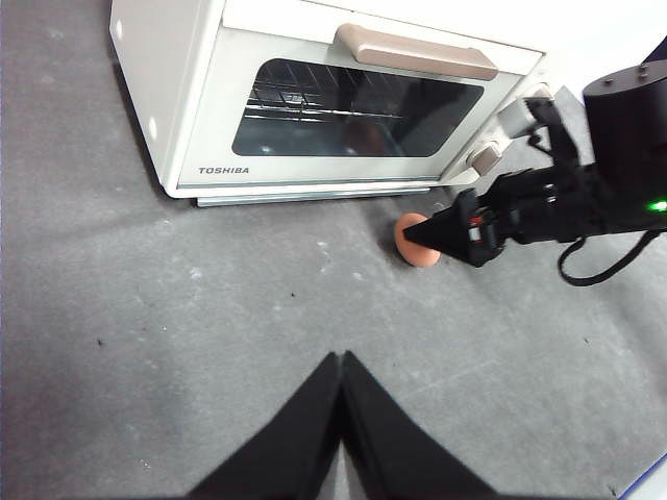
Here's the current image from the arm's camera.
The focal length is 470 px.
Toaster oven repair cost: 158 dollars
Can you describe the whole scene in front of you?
A white toaster oven with a dark window and a beige handle sits on a dark grey surface. To its right, a black robot gripper reaches toward a small, rounded orange-brown object. Part of another dark gripper or mount shows at the bottom edge of the view.
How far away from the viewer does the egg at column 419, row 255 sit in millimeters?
469 mm
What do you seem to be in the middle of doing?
Grasping a small orange-brown object
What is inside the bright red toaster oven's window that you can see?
The oven is white; a wire rack is visible.
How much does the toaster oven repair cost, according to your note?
The repair costs 158 dollars.
